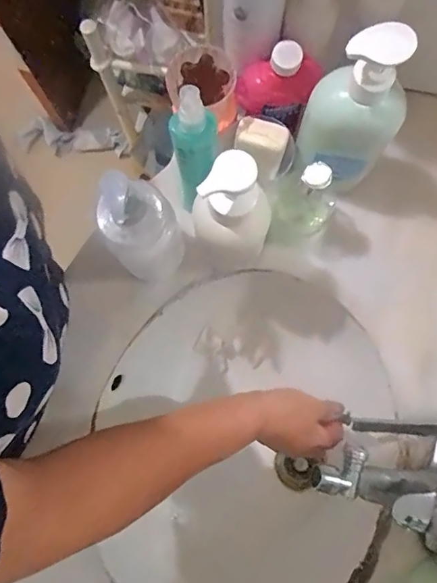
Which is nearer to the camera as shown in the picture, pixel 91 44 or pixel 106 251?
pixel 106 251

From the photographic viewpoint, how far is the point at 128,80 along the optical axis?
3.836ft

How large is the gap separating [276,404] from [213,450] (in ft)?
0.271

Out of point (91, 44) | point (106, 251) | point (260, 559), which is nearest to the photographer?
point (106, 251)

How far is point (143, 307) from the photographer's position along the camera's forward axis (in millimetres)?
550

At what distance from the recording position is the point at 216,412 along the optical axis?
42.9cm

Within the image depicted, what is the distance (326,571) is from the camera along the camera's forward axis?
593 millimetres

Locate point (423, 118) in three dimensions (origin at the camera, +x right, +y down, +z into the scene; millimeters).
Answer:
(254, -215, 576)

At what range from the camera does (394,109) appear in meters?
0.426

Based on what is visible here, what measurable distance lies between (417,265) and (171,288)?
0.297 metres

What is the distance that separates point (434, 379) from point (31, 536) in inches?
17.37

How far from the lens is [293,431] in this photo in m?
0.458

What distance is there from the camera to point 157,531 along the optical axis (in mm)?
591

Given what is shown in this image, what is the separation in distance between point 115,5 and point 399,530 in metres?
1.077

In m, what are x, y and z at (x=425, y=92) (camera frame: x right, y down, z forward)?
(0.259, -0.248, 0.579)

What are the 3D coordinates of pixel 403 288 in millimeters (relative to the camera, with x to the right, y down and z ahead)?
(221, -4, 552)

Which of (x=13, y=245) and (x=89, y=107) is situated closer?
(x=13, y=245)

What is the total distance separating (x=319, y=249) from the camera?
55.0 centimetres

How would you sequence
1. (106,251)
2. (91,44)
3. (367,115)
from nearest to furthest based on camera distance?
1. (367,115)
2. (106,251)
3. (91,44)

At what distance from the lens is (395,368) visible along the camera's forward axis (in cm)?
53.9

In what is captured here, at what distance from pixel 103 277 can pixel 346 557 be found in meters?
0.479

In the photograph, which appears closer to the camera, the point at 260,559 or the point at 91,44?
the point at 260,559

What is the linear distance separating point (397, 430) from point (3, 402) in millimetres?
417
